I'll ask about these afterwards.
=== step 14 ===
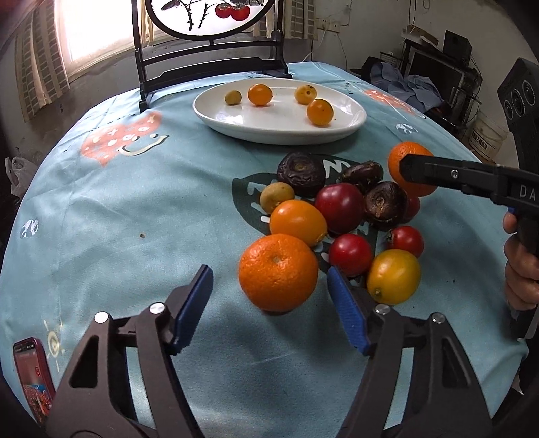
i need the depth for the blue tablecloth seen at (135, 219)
6.3 in.
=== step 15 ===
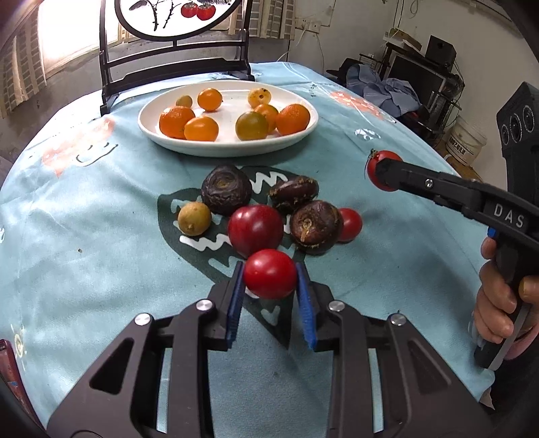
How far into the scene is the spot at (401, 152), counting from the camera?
11.2 in.
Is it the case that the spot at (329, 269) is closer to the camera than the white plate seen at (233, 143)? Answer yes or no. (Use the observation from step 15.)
Yes.
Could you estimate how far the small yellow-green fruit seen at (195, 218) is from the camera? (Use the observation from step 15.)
5.7 in.
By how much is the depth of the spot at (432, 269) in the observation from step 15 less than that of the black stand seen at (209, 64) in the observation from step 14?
9.0 in.
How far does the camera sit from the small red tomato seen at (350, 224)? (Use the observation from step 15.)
6.3 in.
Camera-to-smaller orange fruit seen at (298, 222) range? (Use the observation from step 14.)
5.3 in.
